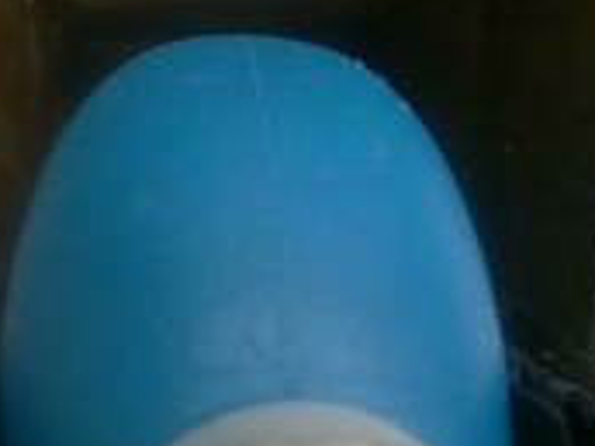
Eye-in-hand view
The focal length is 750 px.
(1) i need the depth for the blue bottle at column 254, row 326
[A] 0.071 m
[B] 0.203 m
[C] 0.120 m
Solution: [A]
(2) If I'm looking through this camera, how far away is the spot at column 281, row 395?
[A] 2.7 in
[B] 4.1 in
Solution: [A]
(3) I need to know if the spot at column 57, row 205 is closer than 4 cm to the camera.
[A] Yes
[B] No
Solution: [B]
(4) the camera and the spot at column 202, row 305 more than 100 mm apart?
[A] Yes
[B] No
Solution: [B]
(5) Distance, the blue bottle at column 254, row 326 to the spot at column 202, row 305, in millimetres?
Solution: 5 mm.
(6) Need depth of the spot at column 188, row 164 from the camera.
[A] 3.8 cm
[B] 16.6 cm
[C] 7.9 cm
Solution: [C]
